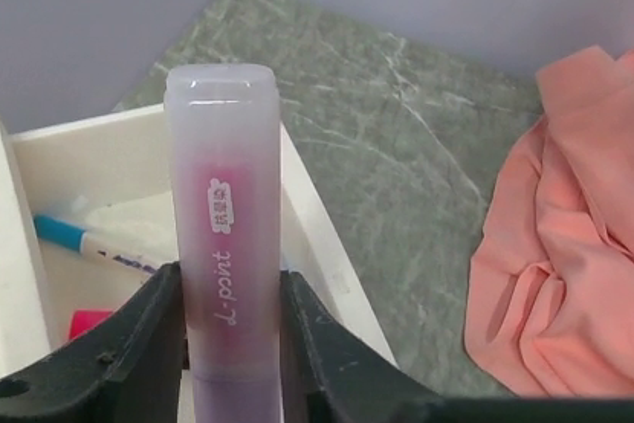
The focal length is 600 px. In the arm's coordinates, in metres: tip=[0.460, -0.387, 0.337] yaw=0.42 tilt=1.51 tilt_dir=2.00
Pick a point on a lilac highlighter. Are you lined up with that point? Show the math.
Lilac highlighter: pixel (223, 216)
Where the gripper would land if it went straight down: (235, 282)
Offset right in the picture ~ -0.001 m
Offset up in the picture ~ 0.001 m
Picture right, in the arm's axes = (cos(yaw), sin(yaw)) = (cos(0.42), sin(0.42)) = (0.913, 0.408)
Picture up, in the arm's axes = (-sin(yaw), cos(yaw)) = (-0.408, 0.913)
Move = offset right * picture right + offset up * picture up = -0.001 * (0.913, 0.408) + 0.001 * (-0.408, 0.913) = (-0.001, 0.001) m
New position = tip + move = (0.460, -0.387) + (-0.001, 0.001) = (0.459, -0.386) m
Length of the move = sqrt((-0.001)**2 + 0.001**2) = 0.001 m
Lined up (within 0.02 m)? 0.001 < 0.02, so yes
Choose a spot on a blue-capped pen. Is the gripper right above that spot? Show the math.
Blue-capped pen: pixel (86, 238)
Where the gripper would land if it went straight down: (235, 282)
Offset right in the picture ~ -0.093 m
Offset up in the picture ~ 0.102 m
Picture right, in the arm's axes = (cos(yaw), sin(yaw)) = (cos(0.42), sin(0.42)) = (0.913, 0.408)
Picture up, in the arm's axes = (-sin(yaw), cos(yaw)) = (-0.408, 0.913)
Move = offset right * picture right + offset up * picture up = -0.093 * (0.913, 0.408) + 0.102 * (-0.408, 0.913) = (-0.127, 0.055) m
New position = tip + move = (0.460, -0.387) + (-0.127, 0.055) = (0.333, -0.332) m
Length of the move = sqrt((-0.127)**2 + 0.055**2) = 0.138 m
Lined up (within 0.02 m)? 0.138 >= 0.02, so no
